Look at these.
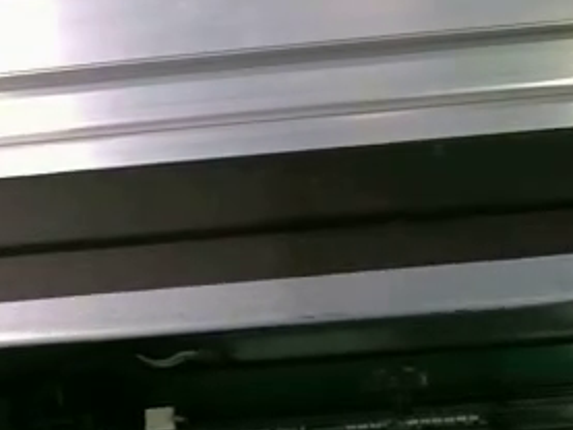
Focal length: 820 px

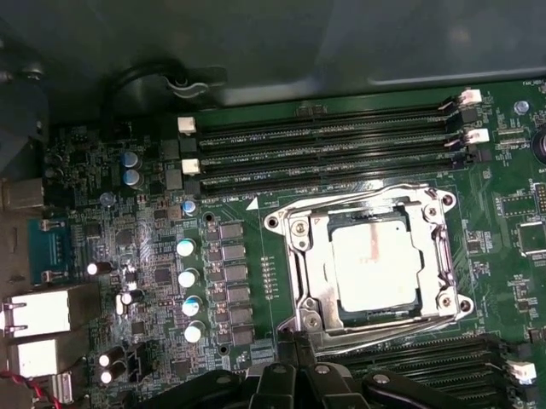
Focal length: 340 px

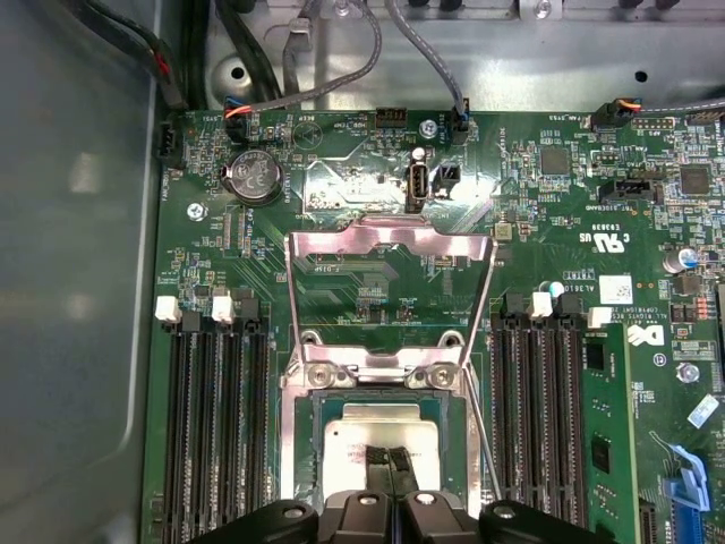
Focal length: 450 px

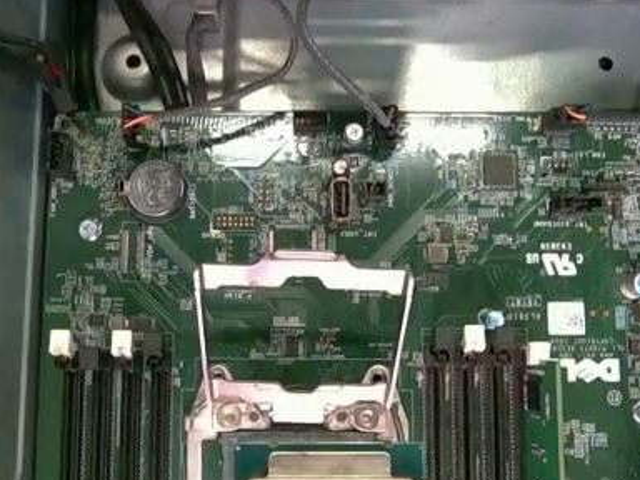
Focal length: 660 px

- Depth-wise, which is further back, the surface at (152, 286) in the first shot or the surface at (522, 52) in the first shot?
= surface at (522, 52) in the first shot
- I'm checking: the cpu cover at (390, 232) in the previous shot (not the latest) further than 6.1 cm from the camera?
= yes
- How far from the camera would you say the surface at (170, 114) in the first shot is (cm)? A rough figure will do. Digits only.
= 28
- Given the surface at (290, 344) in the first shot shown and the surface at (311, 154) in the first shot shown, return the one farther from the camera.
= surface at (290, 344) in the first shot shown
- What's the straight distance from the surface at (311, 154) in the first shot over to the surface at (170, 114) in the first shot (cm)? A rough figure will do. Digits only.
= 20
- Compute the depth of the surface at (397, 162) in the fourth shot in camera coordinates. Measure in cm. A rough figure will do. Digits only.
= 24
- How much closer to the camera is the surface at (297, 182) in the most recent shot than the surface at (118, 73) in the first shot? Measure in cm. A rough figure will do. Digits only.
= 4
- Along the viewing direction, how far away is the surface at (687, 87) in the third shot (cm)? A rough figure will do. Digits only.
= 20
